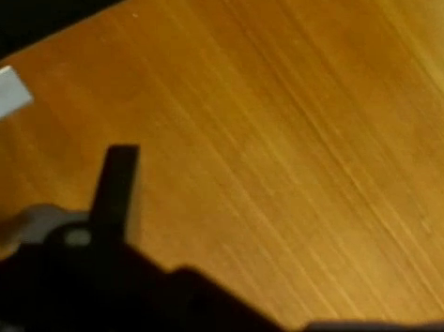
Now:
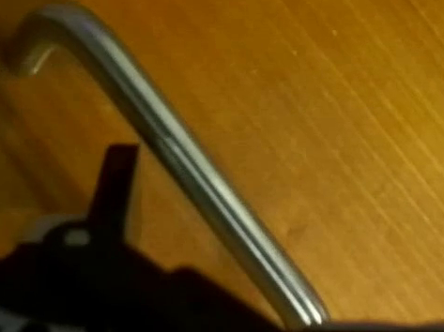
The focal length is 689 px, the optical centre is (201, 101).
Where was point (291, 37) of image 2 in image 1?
[235, 200]
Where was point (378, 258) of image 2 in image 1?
out of view
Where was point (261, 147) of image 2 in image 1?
hidden
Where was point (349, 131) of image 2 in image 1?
[281, 283]
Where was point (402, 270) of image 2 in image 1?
out of view
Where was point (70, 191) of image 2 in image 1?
out of view
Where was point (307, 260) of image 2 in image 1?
out of view
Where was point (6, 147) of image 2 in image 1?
out of view
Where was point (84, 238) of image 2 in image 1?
on the gripper
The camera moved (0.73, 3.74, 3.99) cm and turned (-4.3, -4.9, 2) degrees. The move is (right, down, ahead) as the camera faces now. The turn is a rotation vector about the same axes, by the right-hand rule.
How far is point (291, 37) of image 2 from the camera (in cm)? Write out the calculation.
In image 1: (235, 200)
Lens distortion: small
Without the rotation = (235, 200) rotated by (4.3, 4.9, -2) degrees = (297, 146)
Parallax in y = 146 - 37 = 109 px
Pixels from centre = 146 - 101 = 45 px
Depth = (focal length * move down - pixels from centre * move ahead) / parallax = (689 * 3.74 - 45 * 3.99) / 109 = (2576.86 - 179.55) / 109 = 2397.31 / 109 = 22.0 cm
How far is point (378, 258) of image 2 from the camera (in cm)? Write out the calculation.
In image 1: out of view, so can't triangulate
Estimated depth ~ 20.4 cm
